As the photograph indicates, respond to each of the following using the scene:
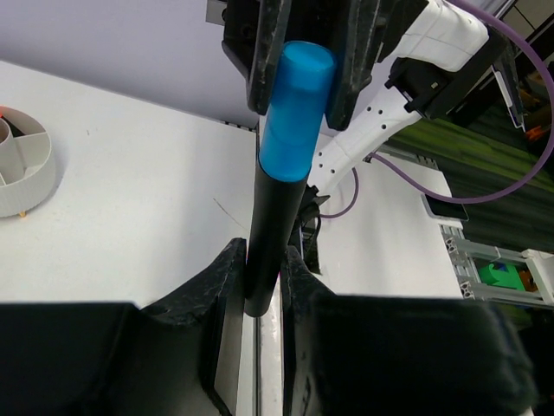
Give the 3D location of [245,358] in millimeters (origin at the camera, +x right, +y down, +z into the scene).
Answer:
(-9, 40, 91)

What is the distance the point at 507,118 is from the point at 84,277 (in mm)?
4644

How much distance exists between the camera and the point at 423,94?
17.54 inches

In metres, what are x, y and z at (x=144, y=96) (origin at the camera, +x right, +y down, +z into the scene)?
(-0.300, -0.260, 0.768)

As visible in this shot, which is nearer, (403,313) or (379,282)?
(403,313)

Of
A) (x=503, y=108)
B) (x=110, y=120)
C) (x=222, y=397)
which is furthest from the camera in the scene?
(x=503, y=108)

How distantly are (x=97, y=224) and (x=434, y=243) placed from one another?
761 mm

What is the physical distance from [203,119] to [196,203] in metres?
0.235

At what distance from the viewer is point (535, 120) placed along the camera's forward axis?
12.064ft

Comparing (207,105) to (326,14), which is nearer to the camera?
(326,14)

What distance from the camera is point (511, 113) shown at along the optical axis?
0.690 meters

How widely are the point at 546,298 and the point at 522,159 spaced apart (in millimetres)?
3214

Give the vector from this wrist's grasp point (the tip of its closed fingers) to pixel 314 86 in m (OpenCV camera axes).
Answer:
(0.015, -0.048, -0.065)

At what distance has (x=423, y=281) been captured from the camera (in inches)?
30.38

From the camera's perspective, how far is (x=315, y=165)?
55.0 cm

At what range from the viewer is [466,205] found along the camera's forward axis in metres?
2.562

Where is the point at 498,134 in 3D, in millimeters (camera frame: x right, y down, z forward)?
(2318, -800, 3528)

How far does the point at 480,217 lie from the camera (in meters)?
2.548

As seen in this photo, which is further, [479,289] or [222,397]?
[479,289]

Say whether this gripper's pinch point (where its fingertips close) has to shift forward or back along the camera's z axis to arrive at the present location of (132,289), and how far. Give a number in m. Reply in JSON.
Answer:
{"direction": "forward", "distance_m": 0.365}

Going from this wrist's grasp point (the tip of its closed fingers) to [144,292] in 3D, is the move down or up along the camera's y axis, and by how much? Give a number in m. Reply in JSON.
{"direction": "down", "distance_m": 0.108}

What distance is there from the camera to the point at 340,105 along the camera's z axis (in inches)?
3.41

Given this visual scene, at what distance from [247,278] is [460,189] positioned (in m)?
2.934

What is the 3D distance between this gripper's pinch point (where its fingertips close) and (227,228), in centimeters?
49.9

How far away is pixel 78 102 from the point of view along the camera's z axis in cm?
66.0

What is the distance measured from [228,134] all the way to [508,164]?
3412mm

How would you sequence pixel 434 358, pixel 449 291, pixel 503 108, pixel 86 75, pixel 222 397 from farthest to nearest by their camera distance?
pixel 503 108
pixel 449 291
pixel 86 75
pixel 222 397
pixel 434 358
